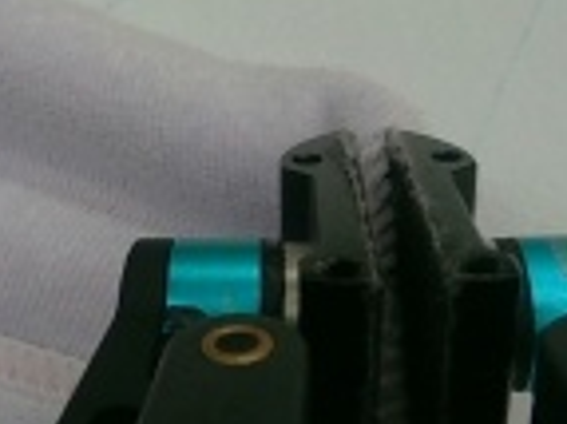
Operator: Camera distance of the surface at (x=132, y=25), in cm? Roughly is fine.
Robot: 16 cm
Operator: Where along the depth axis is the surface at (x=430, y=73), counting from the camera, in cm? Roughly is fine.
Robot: 15 cm
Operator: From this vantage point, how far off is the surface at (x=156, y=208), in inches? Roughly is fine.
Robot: 5 in
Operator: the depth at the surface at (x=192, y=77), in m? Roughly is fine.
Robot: 0.14 m
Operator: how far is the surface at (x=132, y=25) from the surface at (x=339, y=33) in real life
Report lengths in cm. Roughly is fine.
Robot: 4 cm
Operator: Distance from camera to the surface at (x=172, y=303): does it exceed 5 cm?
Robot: Yes
